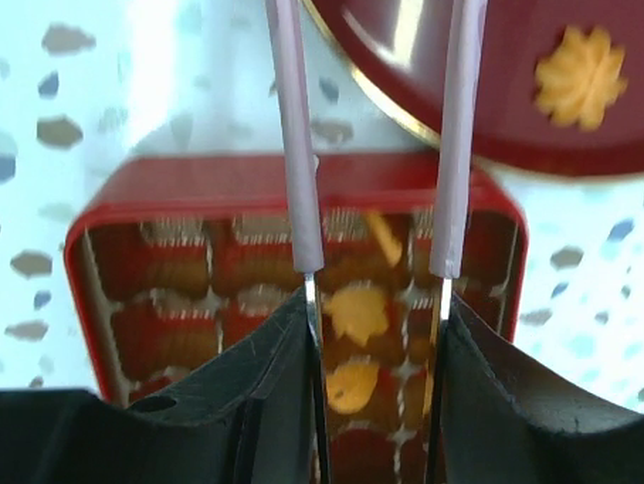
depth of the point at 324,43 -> 23.9 cm
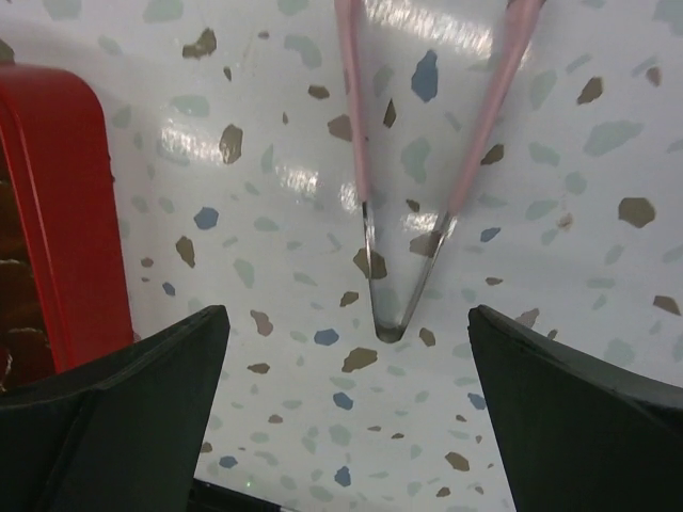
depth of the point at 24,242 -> 23.9 cm
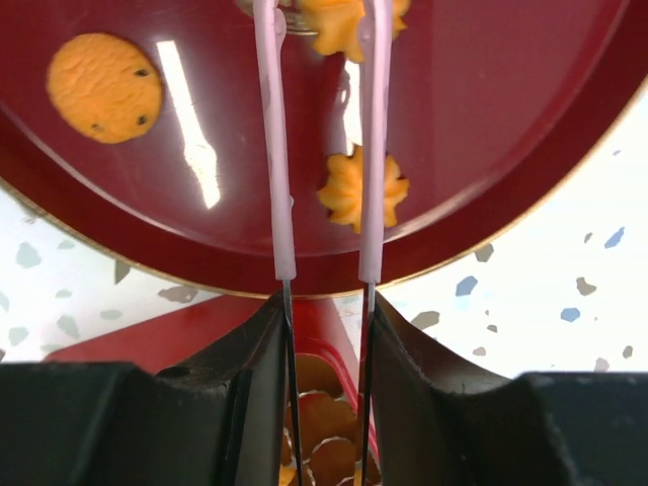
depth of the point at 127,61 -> 15.5 cm
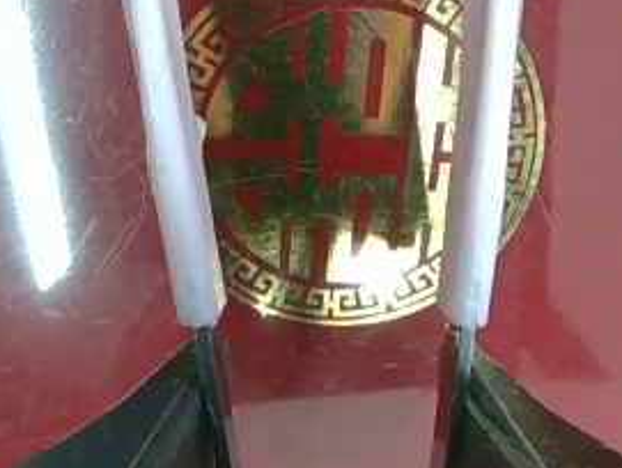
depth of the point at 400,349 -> 17.9 cm
